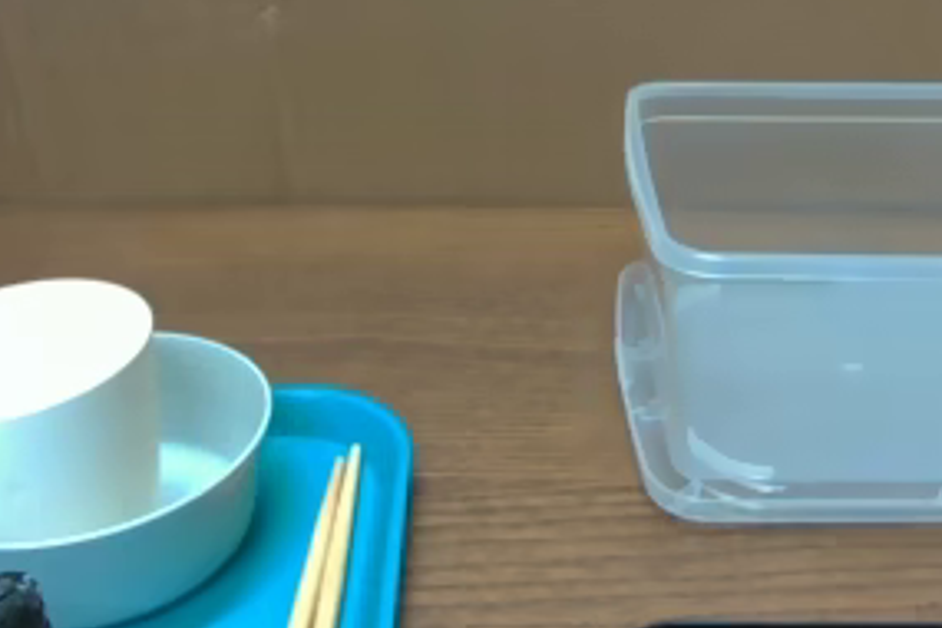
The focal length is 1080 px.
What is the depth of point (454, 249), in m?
0.588
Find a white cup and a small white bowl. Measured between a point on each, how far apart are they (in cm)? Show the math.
White cup: at (11, 381), depth ≈ 31.3 cm
Small white bowl: at (114, 573), depth ≈ 32.0 cm
Gap across the image ≈ 6.4 cm
Depth gap = 32.0 - 31.3 = 0.7 cm
Total distance = √(gap across the image² + depth gap²) = √(6.4² + 0.7²) = 6.4 cm
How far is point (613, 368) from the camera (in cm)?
47.9
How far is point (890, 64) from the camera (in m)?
0.607
